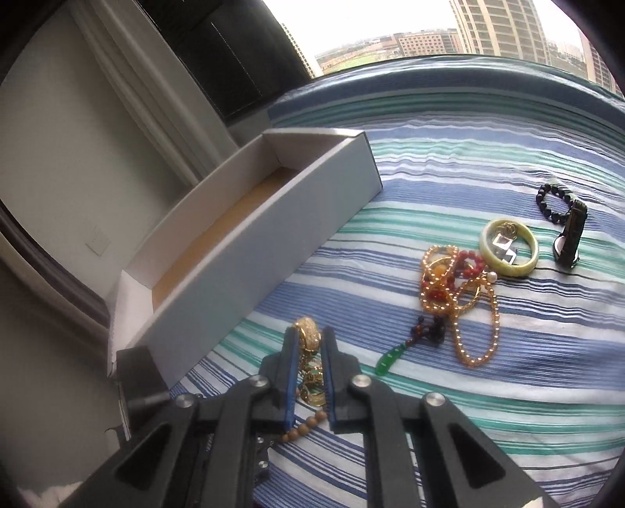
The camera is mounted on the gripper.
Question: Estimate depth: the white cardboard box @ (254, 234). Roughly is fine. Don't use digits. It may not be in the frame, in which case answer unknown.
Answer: twenty-two centimetres

